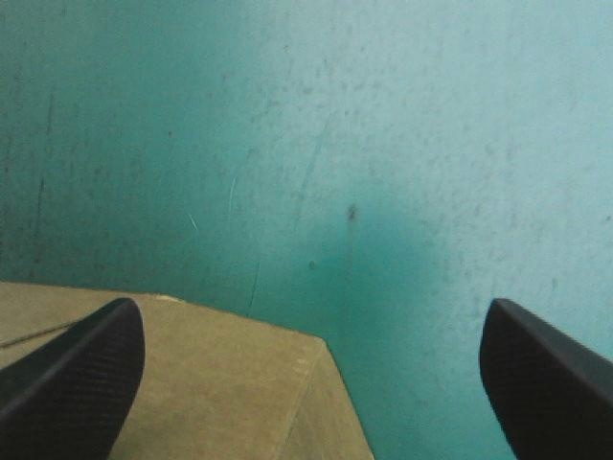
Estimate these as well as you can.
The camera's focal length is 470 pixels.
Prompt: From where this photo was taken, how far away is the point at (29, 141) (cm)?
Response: about 29.9 cm

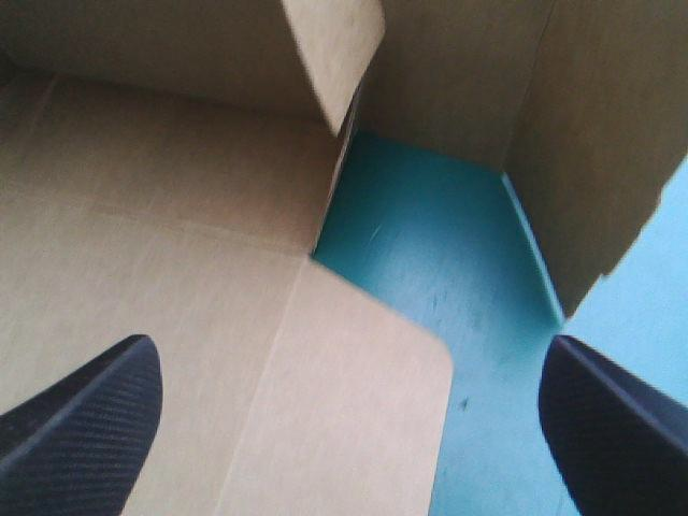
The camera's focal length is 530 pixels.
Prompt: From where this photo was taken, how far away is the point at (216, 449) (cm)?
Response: about 27.6 cm

